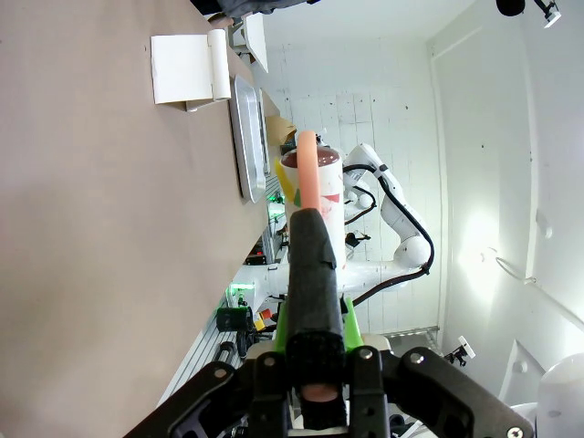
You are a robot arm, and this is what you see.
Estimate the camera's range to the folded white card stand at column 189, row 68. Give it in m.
0.410
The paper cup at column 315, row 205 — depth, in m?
0.176
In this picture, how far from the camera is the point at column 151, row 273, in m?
0.374
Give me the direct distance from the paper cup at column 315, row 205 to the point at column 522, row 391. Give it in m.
3.030
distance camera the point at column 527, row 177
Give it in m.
2.141
